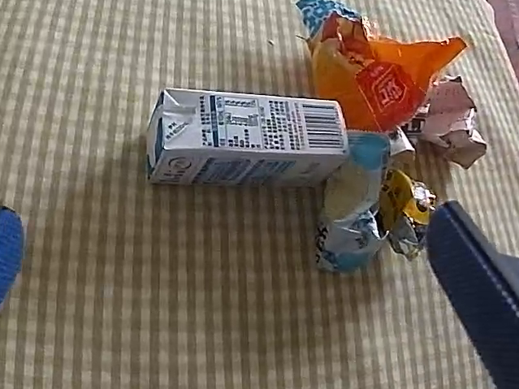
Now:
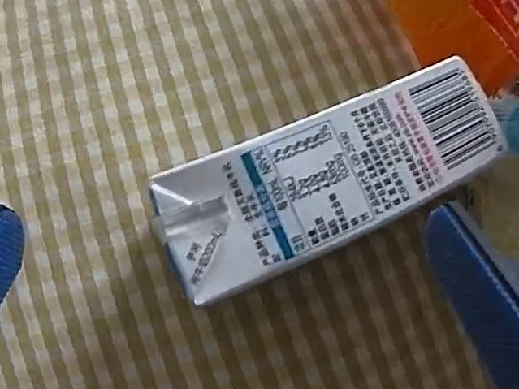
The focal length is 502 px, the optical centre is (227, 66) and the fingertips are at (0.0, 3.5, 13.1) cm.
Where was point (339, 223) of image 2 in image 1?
[245, 143]
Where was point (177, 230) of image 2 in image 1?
[168, 113]
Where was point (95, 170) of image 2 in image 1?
[120, 99]
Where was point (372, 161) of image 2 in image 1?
[271, 124]
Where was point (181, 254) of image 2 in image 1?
[166, 124]
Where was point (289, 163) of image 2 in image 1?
[231, 108]
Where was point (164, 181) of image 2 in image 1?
[169, 91]
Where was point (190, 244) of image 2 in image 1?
[172, 122]
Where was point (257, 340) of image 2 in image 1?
[175, 218]
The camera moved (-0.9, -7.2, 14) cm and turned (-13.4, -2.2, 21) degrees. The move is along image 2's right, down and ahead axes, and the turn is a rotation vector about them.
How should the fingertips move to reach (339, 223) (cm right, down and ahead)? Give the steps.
Match in image 1: (245, 143)
Lens distortion: small
Without the rotation = (245, 143) rotated by (13.4, 2.2, -21) degrees = (269, 13)
Shift in y = 13 − 223 = -210 px
Pixels from centre = 13 − 66 = -53 px
Depth = (focal length × move down − pixels from centre × move ahead) ÷ shift = (502 × (-7.2) − (-53) × 14) ÷ (-210) = (-3614.4 − (-742)) ÷ (-210) = -2872.4 ÷ (-210) = 13.7 cm
Right of the camera ≈ 3.2 cm
Down from the camera ≈ 4.5 cm
Offset = (right, down, depth) − fingertips = (3.2, 4.5, 13.7) − (0.0, 3.5, 13.1) = (3.2, 1.0, 0.6) cm
Between the fingers? maybe
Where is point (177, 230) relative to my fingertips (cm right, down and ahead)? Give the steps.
Match in image 1: (168, 113)
Lens distortion: small
Without the rotation = (168, 113) rotated by (13.4, 2.2, -21) degrees = (186, 12)
Shift in y = 12 − 230 = -218 px
Pixels from centre = 12 − 66 = -54 px
Depth = (focal length × move down − pixels from centre × move ahead) ÷ shift = (502 × (-7.2) − (-54) × 14) ÷ (-218) = (-3614.4 − (-756)) ÷ (-218) = -2858.4 ÷ (-218) = 13.1 cm
Right of the camera ≈ -1.4 cm
Down from the camera ≈ 4.5 cm
Offset = (right, down, depth) − fingertips = (-1.4, 4.5, 13.1) − (0.0, 3.5, 13.1) = (-1.4, 1.0, 0.0) cm
Between the fingers? yes
